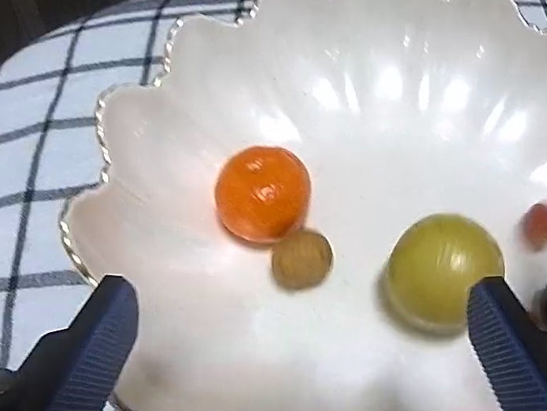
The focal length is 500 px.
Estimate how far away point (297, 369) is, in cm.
19.3
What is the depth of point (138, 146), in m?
0.216
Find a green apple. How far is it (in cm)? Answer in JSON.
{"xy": [443, 265], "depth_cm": 18.6}
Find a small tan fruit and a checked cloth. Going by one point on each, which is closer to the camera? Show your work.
Small tan fruit: pixel (302, 261), depth ≈ 21.0 cm
Checked cloth: pixel (0, 150), depth ≈ 27.5 cm
Compare the depths: 21.0 < 27.5
Closer to the camera: small tan fruit
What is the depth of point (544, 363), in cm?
7.6
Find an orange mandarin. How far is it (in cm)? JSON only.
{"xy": [262, 194], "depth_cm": 21.6}
